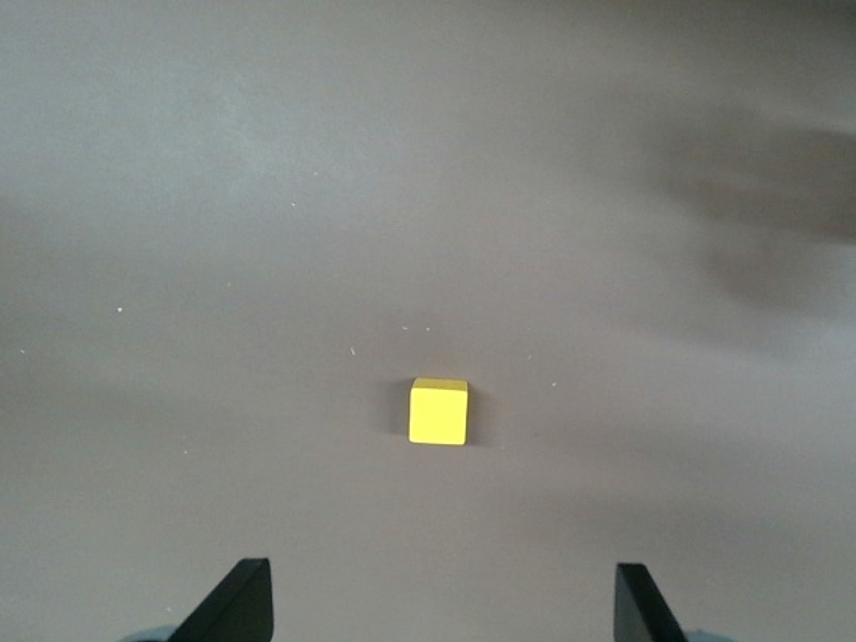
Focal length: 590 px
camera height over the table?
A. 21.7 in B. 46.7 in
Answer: A
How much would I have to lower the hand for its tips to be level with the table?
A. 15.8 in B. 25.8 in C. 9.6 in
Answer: A
